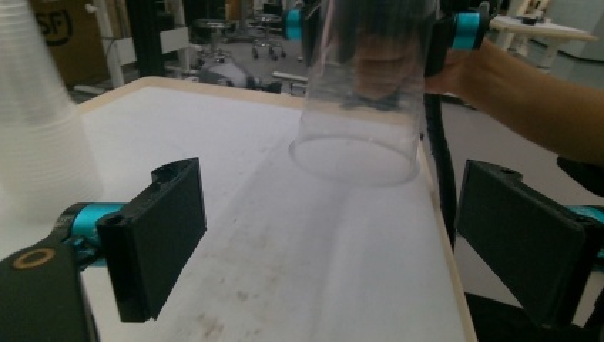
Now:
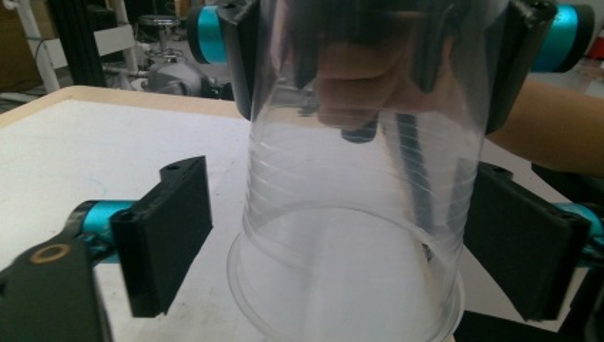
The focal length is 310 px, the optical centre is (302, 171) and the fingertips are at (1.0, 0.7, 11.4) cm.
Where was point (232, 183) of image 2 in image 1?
[282, 157]
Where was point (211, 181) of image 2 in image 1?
[265, 154]
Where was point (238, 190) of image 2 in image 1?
[287, 162]
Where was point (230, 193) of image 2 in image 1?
[281, 163]
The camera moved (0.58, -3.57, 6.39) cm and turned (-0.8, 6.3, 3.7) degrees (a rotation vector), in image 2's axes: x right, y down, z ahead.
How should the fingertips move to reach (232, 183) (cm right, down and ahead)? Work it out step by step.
Same point in image 1: (282, 157)
Lens distortion: small
Without the rotation = (282, 157) rotated by (0.8, -6.3, -3.7) degrees = (246, 155)
Parallax in y = 155 - 183 = -28 px
Pixels from centre = 155 - 171 = -16 px
Depth = (focal length * move down - pixels from centre * move ahead) / parallax = (310 * (-3.57) - (-16) * 6.39) / (-28) = (-1106.7 - (-102.24)) / (-28) = -1004.46 / (-28) = 35.9 cm
Right of the camera = (x - centre x) * depth / focal length = (232 - 302) * 35.9 / 310 = -8.1 cm
Down from the camera = (y - centre y) * depth / focal length = (183 - 171) * 35.9 / 310 = 1.4 cm
From the fingertips = (right, down, depth) - fingertips = (-8.1, 1.4, 35.9) - (1.0, 0.7, 11.4) = (-9.1, 0.7, 24.5) cm
Would the fingertips close on that exact spot? no
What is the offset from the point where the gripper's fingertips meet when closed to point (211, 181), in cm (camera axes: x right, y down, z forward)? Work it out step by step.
Same point in image 1: (265, 154)
Lens distortion: small
Without the rotation = (265, 154) rotated by (0.8, -6.3, -3.7) degrees = (229, 153)
Parallax in y = 153 - 181 = -28 px
Pixels from centre = 153 - 171 = -18 px
Depth = (focal length * move down - pixels from centre * move ahead) / parallax = (310 * (-3.57) - (-18) * 6.39) / (-28) = (-1106.7 - (-115.02)) / (-28) = -991.68 / (-28) = 35.4 cm
Right of the camera = (x - centre x) * depth / focal length = (211 - 302) * 35.4 / 310 = -10.4 cm
Down from the camera = (y - centre y) * depth / focal length = (181 - 171) * 35.4 / 310 = 1.1 cm
From the fingertips = (right, down, depth) - fingertips = (-10.4, 1.1, 35.4) - (1.0, 0.7, 11.4) = (-11.4, 0.4, 24.0) cm
Would the fingertips close on that exact spot? no
